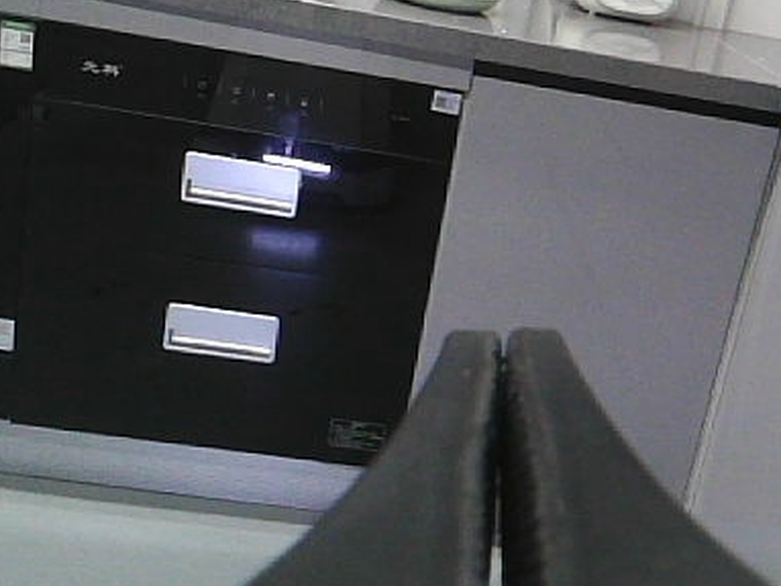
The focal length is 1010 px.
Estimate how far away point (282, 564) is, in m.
0.069
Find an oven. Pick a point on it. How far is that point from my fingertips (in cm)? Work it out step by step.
Where the fingertips would meet: at (509, 405), depth ≈ 12.0 cm
Oven: at (237, 211), depth ≈ 147.4 cm
Forward = object depth - fingertip depth = 147.4 - 12.0 = 135.4 cm
Right of the fingertips ≈ -39.6 cm
Down from the fingertips ≈ 5.4 cm
Total distance = sqrt(forward^2 + right^2 + down^2) = sqrt(135.4^2 + (-39.6)^2 + 5.4^2) = 141.2 cm
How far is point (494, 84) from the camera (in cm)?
142.9
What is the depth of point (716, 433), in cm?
156.4
